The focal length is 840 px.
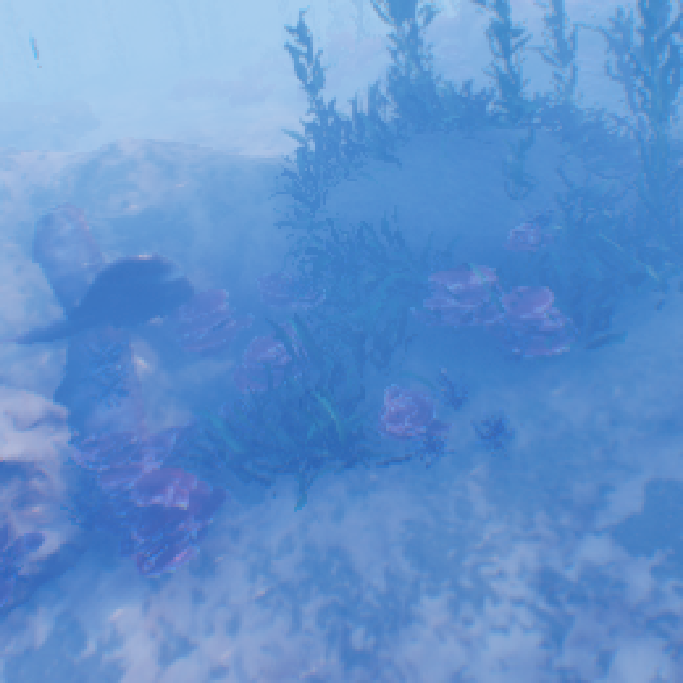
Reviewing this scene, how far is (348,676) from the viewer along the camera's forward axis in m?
10.2

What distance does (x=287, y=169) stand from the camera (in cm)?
1630

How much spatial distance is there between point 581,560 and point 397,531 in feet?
7.78

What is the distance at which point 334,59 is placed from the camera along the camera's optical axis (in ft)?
107

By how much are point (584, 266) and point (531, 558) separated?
4.96 metres

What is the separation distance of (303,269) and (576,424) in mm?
5504

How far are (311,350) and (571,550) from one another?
5.09 meters

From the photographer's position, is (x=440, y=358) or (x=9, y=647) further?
(x=440, y=358)

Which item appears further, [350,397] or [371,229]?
[371,229]

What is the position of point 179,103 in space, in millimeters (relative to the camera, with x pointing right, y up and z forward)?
(-7473, 11085, 37171)

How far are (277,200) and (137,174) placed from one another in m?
3.38

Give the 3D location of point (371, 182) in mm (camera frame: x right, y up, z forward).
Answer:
(536, 2970, 15025)

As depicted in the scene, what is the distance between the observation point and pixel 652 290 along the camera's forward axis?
42.7 ft

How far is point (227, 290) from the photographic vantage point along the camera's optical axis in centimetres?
1559

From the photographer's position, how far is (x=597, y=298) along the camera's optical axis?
12.9 meters

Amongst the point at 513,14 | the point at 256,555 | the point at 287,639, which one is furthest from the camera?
the point at 513,14

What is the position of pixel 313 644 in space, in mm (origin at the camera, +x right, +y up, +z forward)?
(-350, -3439, 10704)

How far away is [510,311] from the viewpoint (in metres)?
12.8

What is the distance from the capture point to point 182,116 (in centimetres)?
3389

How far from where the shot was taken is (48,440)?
12763mm

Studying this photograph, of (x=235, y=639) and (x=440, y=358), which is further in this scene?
(x=440, y=358)

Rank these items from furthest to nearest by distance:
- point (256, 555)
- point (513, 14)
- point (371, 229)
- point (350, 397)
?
point (513, 14)
point (371, 229)
point (350, 397)
point (256, 555)

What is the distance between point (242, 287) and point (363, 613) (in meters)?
6.76
